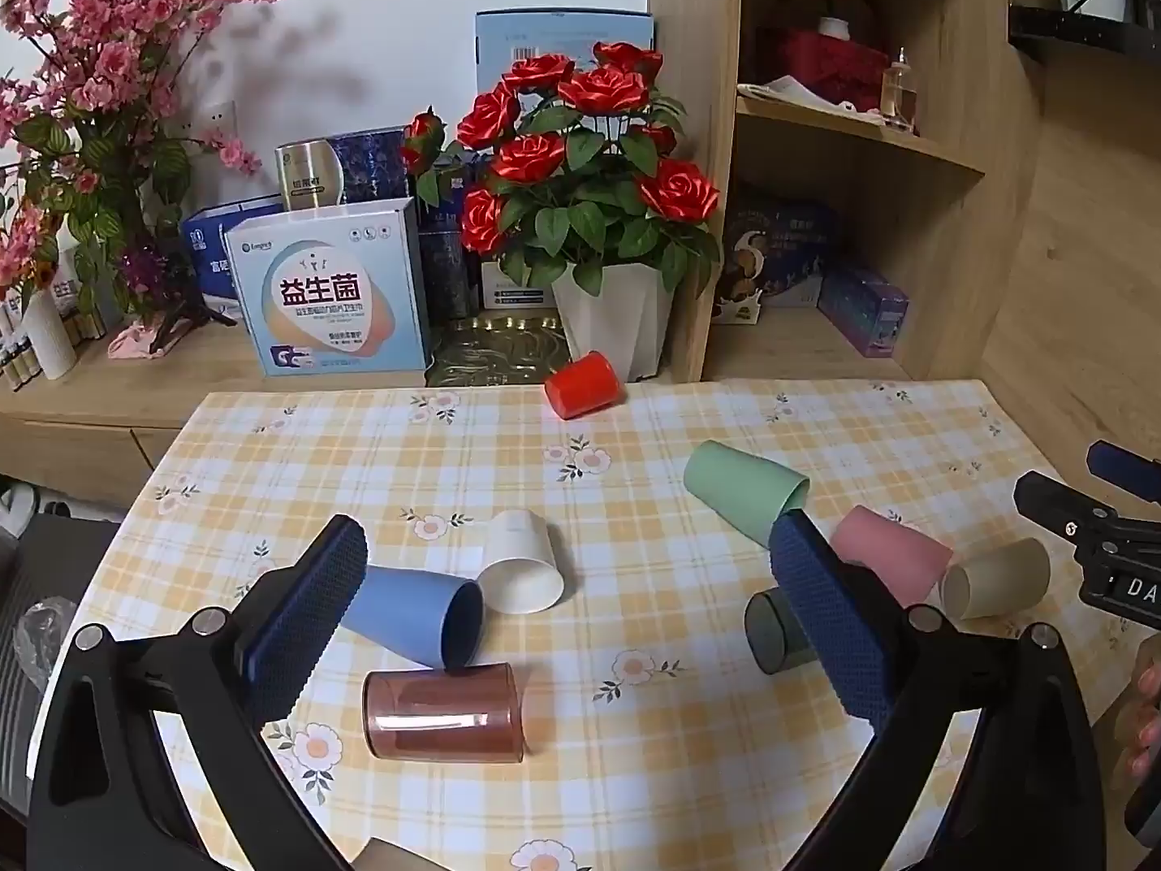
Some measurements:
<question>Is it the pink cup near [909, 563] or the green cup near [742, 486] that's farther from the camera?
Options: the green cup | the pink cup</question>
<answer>the green cup</answer>
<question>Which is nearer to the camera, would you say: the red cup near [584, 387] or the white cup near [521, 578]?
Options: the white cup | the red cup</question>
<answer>the white cup</answer>
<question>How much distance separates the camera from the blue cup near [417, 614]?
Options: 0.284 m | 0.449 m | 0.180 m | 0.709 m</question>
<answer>0.284 m</answer>
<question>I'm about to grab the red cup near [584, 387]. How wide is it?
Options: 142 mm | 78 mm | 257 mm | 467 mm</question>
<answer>78 mm</answer>
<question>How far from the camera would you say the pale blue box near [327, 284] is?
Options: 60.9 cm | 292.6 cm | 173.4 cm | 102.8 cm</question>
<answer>60.9 cm</answer>
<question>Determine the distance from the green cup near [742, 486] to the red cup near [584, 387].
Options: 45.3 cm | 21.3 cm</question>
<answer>21.3 cm</answer>
